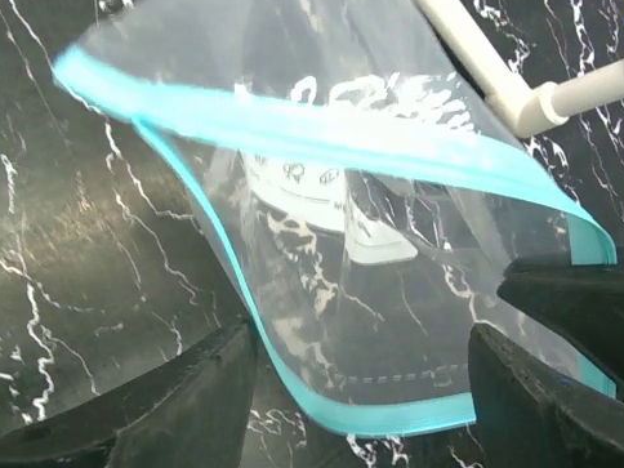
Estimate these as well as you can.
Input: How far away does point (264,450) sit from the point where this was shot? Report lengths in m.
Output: About 0.313 m.
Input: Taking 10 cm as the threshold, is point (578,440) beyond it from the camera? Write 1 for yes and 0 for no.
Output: 0
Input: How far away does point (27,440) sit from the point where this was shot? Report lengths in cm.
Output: About 7.6 cm.
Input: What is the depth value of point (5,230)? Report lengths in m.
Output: About 0.272 m.
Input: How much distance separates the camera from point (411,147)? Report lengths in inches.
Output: About 5.1 in.
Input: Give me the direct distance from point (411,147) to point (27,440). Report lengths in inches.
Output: About 3.7 in.
